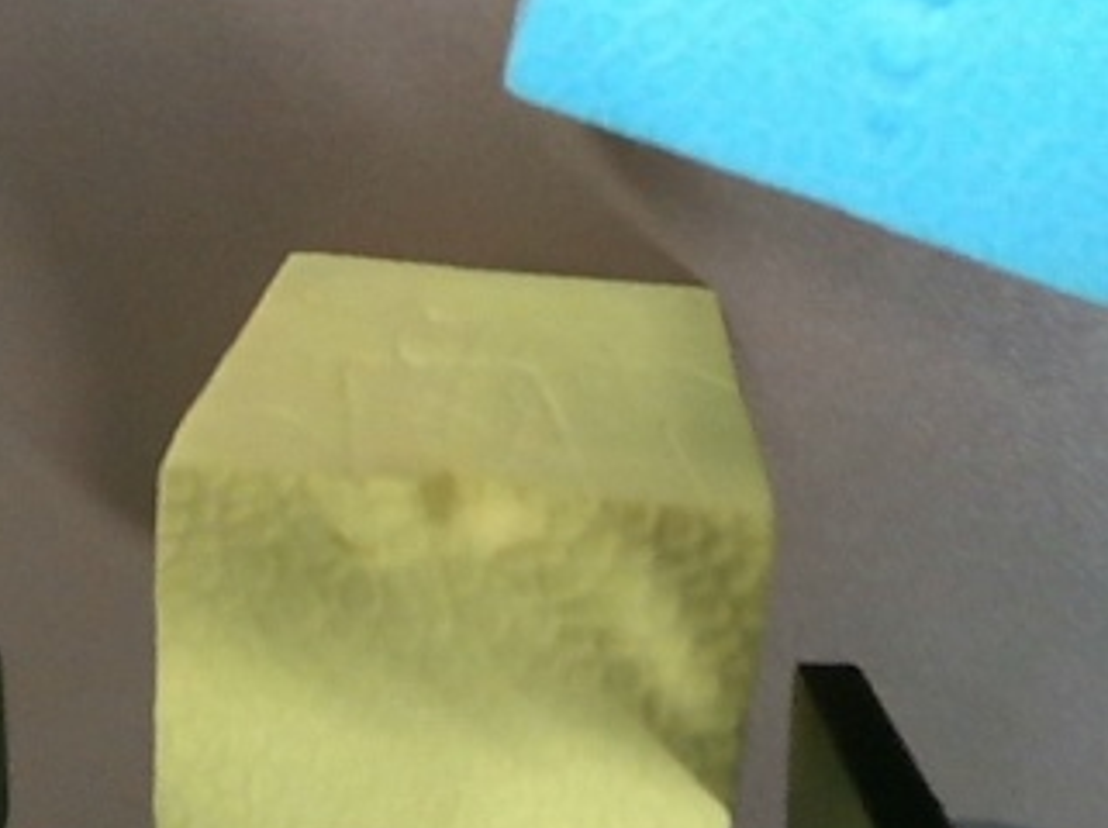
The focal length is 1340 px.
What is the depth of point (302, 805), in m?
0.136
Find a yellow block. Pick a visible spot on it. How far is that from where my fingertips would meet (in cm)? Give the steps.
Where the fingertips would meet: at (399, 730), depth ~ 16.4 cm
Yellow block: at (467, 501), depth ~ 12.7 cm
Forward = object depth - fingertip depth = 12.7 - 16.4 = -3.7 cm
Right of the fingertips ~ 0.9 cm
Down from the fingertips ~ -3.6 cm
Straight-line distance = sqrt(forward**2 + right**2 + down**2) = sqrt((-3.7)**2 + 0.9**2 + (-3.6)**2) = 5.2 cm
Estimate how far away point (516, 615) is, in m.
0.129
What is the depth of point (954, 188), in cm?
11.5
